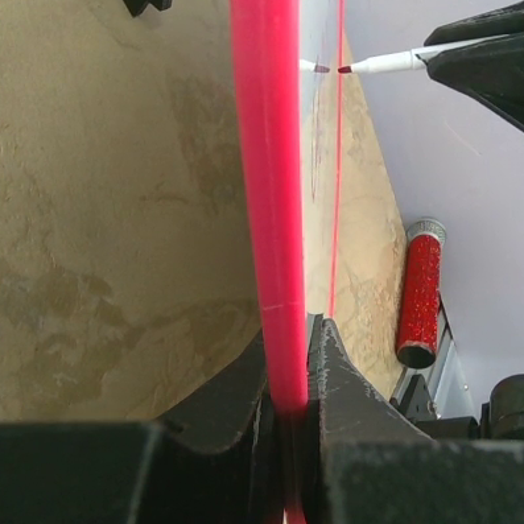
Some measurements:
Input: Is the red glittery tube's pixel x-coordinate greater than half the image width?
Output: yes
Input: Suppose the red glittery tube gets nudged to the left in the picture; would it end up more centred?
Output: yes
